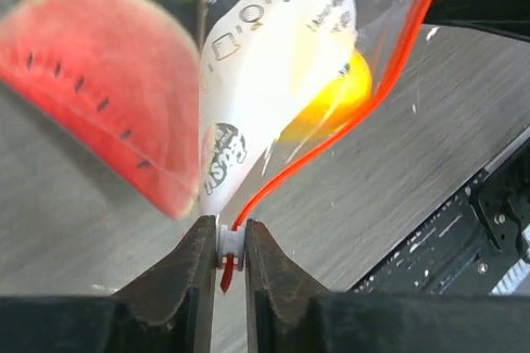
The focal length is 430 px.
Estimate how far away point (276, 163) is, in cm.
34.5
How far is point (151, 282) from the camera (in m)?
0.09
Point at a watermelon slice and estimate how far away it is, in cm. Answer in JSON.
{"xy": [92, 78], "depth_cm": 21.2}
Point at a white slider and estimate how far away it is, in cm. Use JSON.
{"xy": [229, 238], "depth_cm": 13.9}
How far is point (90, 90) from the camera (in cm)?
21.2
